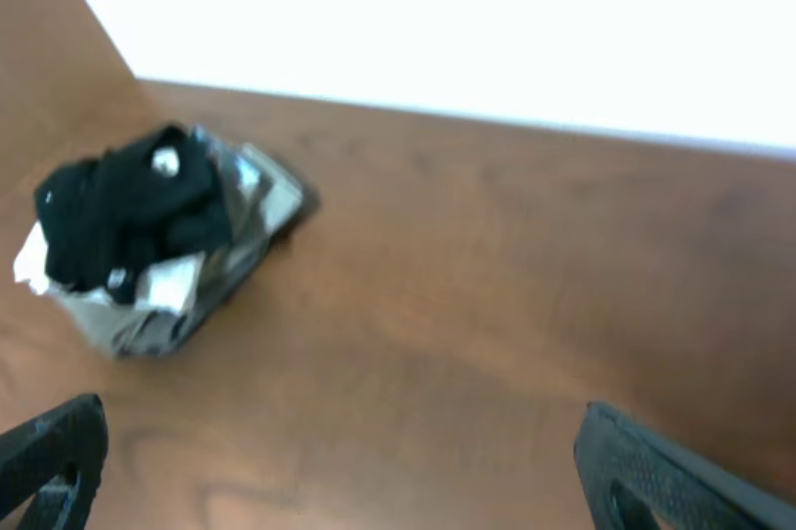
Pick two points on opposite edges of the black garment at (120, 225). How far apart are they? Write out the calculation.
Real span ≈ 19.6 cm
Opposite edges: (48, 253), (220, 187)
Span in the image = √((220 - 48)² + (253 - 187)²) = 184 px
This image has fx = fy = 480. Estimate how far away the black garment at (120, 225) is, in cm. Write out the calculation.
Distance from the camera = focal length × real span / span in the image = 480 × 19.6 / 184 = 51.1 cm
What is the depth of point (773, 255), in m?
0.441
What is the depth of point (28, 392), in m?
0.577
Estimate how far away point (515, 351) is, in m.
0.452
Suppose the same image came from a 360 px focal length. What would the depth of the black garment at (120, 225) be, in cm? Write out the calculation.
Distance from the camera = focal length × real span / span in the image = 360 × 19.6 / 184 = 38.3 cm
